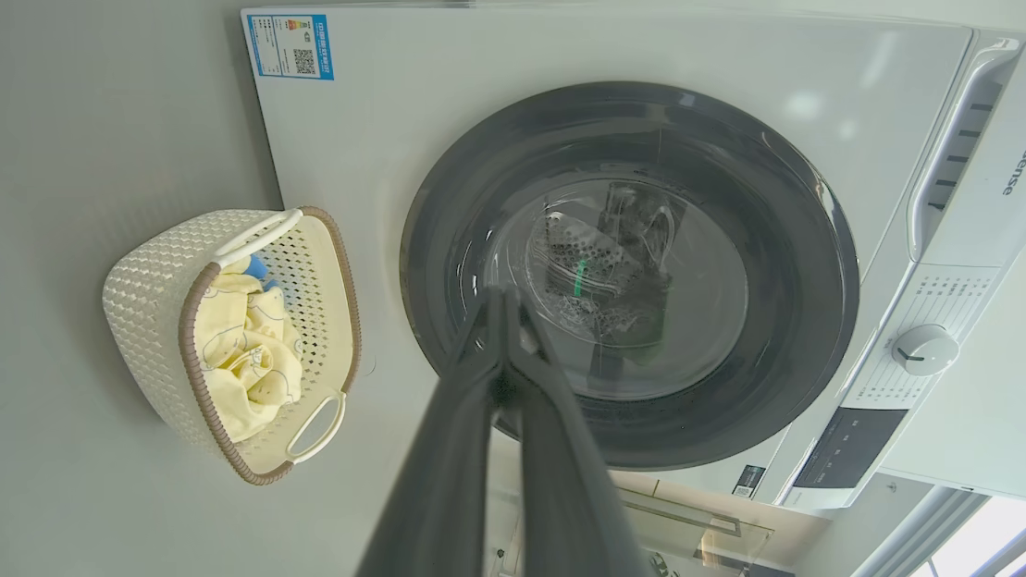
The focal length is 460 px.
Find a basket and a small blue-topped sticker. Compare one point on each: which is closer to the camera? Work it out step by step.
Basket: pixel (186, 250), depth ≈ 38.5 cm
Small blue-topped sticker: pixel (289, 37), depth ≈ 46.7 cm
Comparison: 38.5 < 46.7
Answer: basket
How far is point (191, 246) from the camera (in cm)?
38.9
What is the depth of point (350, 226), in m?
0.562
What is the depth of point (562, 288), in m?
0.600
